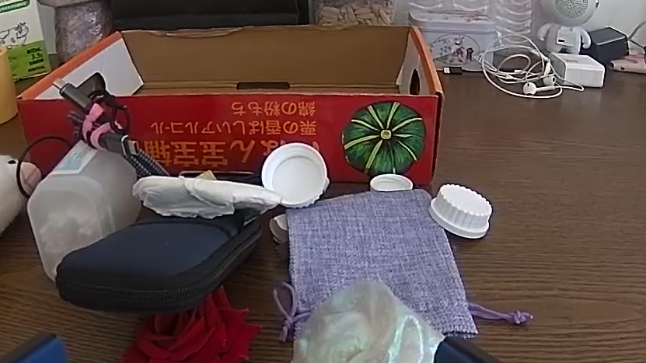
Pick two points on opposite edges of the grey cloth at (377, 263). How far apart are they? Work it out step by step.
True size ≈ 9.7 cm
Edges: (289, 265), (455, 262)
Apparent size = sqrt((455 - 289)^2 + (265 - 262)^2) = 166 px
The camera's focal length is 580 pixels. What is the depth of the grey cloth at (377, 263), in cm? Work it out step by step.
Depth = focal length * true size / apparent size = 580 * 9.7 / 166 = 33.9 cm
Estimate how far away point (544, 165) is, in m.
0.438
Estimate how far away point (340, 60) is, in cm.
60.4
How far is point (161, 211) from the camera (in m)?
0.309
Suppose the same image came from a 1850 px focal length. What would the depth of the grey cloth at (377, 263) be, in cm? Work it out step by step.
Depth = focal length * true size / apparent size = 1850 * 9.7 / 166 = 108.1 cm
